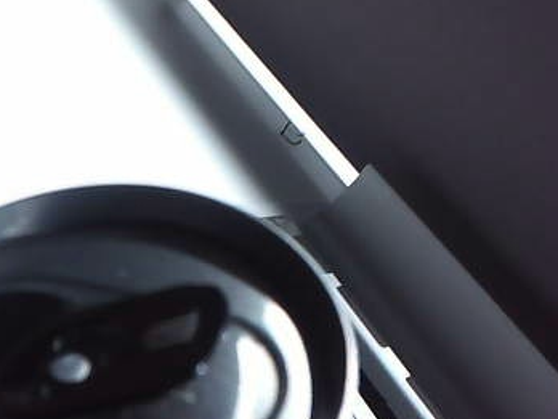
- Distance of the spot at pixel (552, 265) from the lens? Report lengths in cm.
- 47.9 cm
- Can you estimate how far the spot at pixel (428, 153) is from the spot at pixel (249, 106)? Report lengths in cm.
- 16.8 cm
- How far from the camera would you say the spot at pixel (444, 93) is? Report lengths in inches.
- 20.5 in
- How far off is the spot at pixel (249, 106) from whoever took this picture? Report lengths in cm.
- 62.7 cm
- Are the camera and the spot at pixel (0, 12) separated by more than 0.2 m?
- Yes
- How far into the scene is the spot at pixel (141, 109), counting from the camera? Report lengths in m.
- 0.537 m
